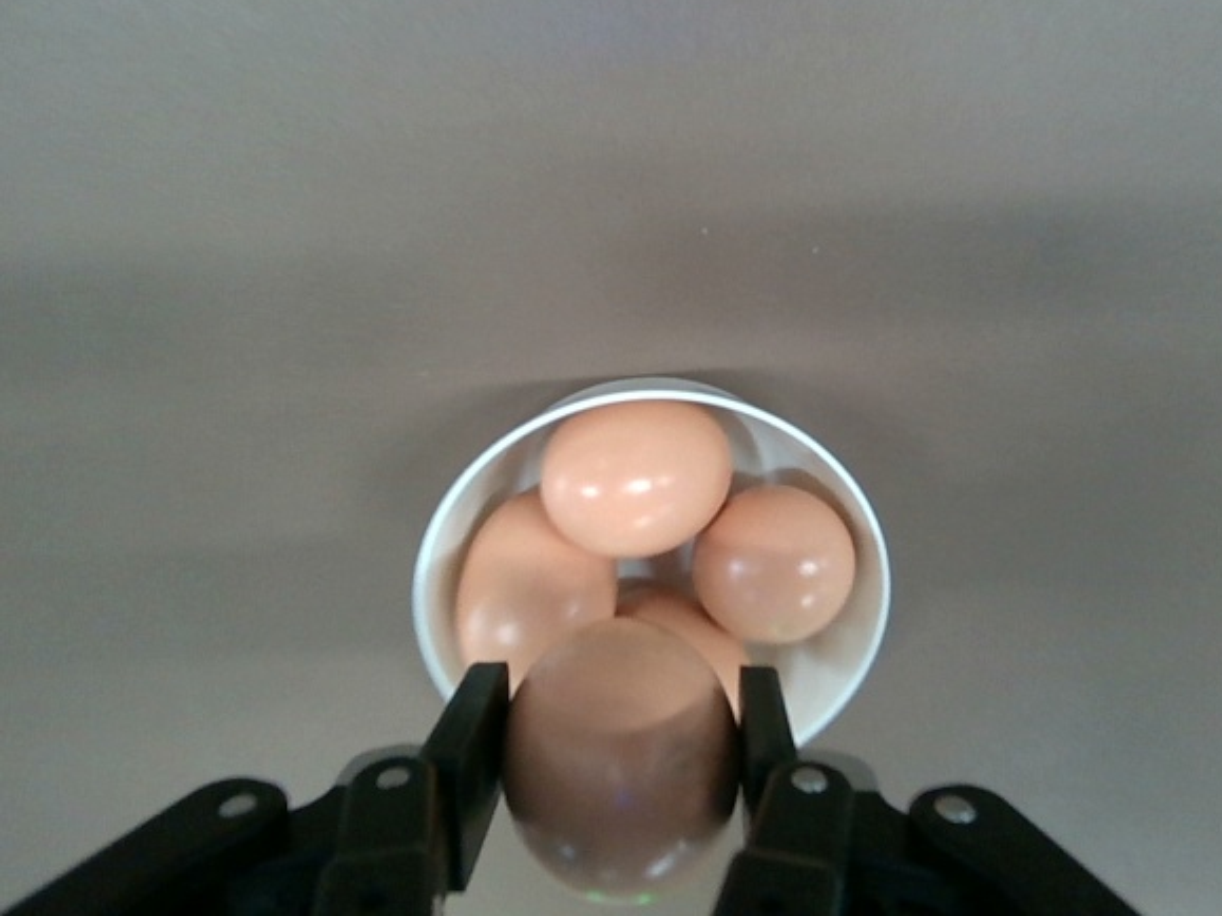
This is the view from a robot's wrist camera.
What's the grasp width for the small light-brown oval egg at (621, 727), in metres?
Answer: roughly 0.039 m
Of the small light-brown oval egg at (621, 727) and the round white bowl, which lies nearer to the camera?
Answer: the small light-brown oval egg
